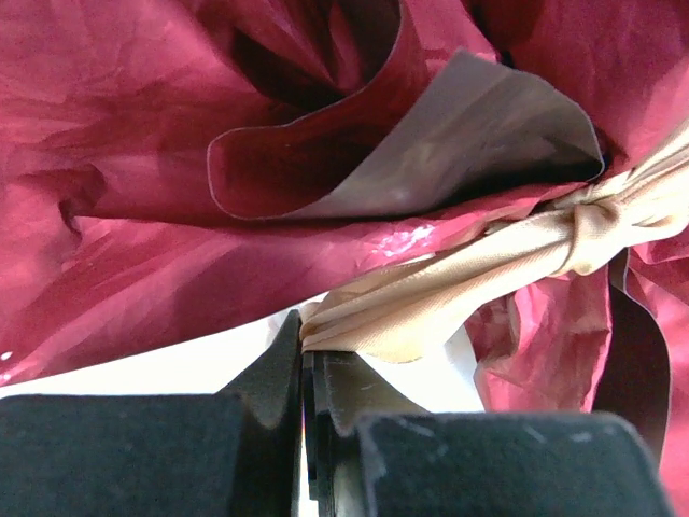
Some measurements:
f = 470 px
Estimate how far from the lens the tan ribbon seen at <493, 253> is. 9.7 centimeters
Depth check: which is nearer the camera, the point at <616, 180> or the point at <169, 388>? the point at <616, 180>
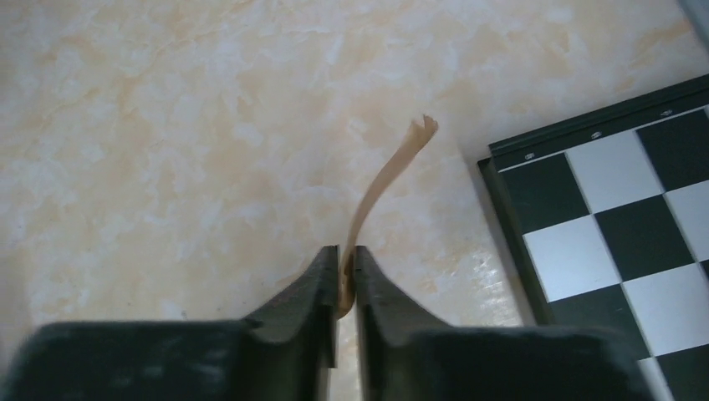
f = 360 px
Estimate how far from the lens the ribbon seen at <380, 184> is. 23.9 centimeters
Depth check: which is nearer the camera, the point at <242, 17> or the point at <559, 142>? the point at <559, 142>
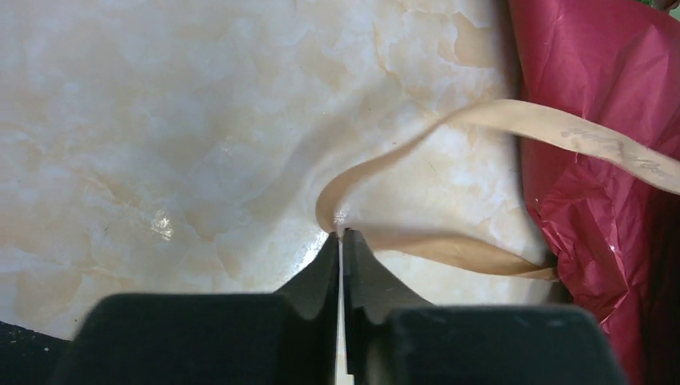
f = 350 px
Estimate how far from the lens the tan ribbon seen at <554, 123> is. 18.8 centimeters
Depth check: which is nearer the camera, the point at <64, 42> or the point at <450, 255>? the point at <64, 42>
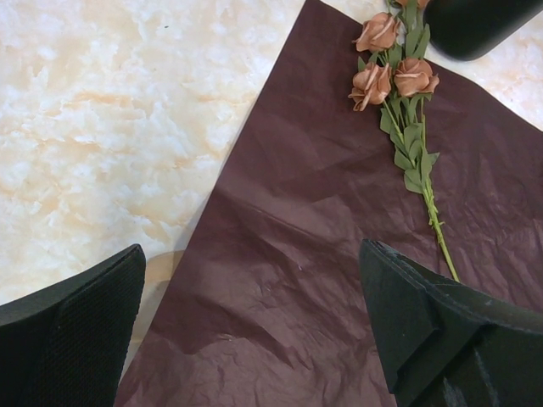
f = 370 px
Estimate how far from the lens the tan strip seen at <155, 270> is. 33.5 centimeters
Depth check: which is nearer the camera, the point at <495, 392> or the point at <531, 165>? the point at <495, 392>
